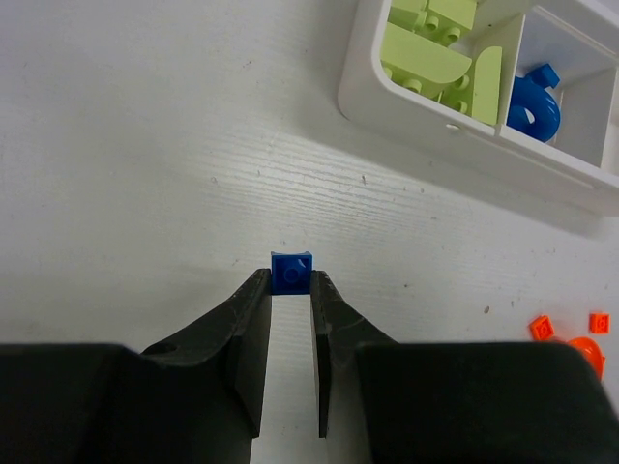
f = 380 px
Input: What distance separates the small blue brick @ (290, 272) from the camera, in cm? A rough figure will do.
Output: I'd estimate 15 centimeters.
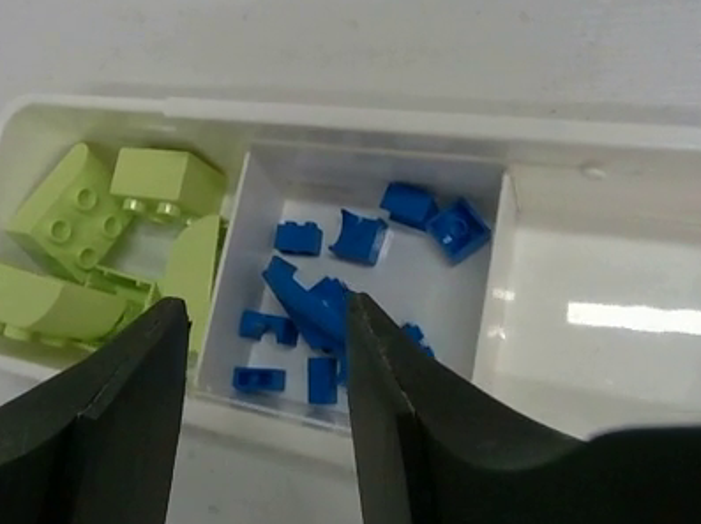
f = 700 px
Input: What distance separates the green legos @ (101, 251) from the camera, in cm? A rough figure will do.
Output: I'd estimate 27 centimeters.
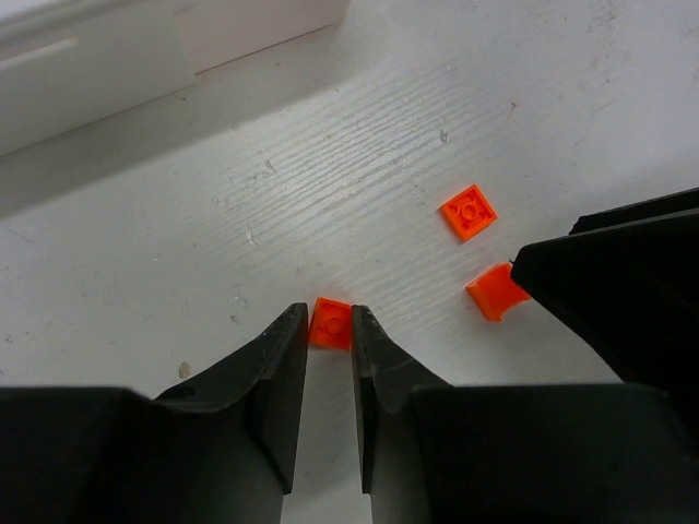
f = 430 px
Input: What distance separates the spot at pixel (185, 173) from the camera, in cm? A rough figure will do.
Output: I'd estimate 15 centimeters.
